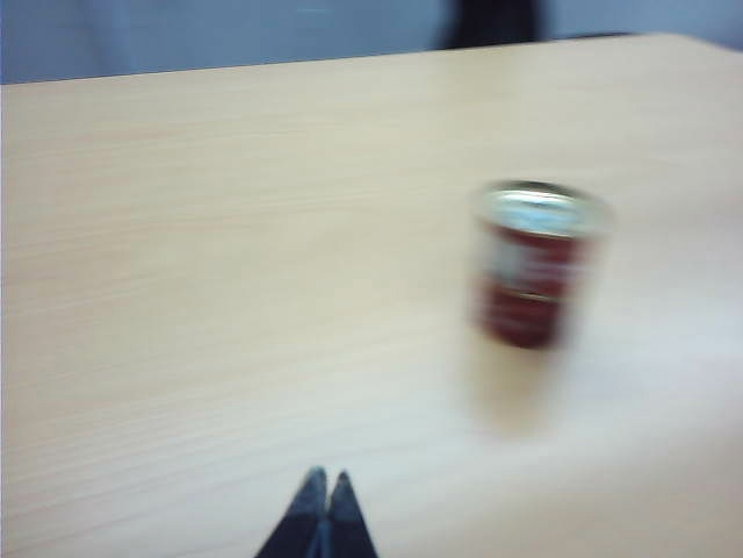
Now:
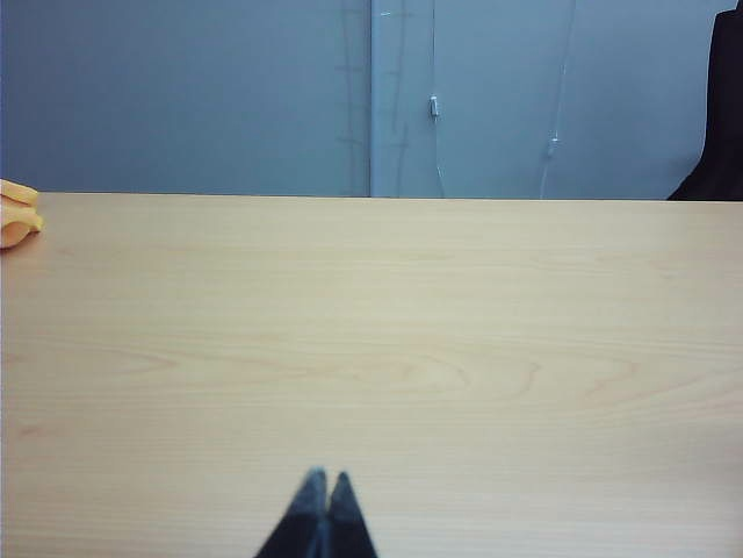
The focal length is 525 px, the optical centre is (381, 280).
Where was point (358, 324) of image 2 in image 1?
[72, 219]
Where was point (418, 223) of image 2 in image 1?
[153, 99]
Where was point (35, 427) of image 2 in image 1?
out of view
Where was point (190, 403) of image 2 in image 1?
out of view
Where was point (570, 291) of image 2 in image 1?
[318, 150]
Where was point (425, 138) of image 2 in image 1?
[188, 16]
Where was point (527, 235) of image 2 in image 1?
[278, 100]
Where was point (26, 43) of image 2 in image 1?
out of view
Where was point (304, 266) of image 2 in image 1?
[3, 165]
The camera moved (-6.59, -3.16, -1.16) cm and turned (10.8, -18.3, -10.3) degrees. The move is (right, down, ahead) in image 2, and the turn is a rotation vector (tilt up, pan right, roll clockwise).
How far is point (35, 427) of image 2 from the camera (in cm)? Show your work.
Same point in image 1: out of view, so can't triangulate
Estimated depth ~ 33.5 cm
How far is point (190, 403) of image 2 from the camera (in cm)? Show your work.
Same point in image 1: out of view, so can't triangulate
Estimated depth ~ 35.4 cm
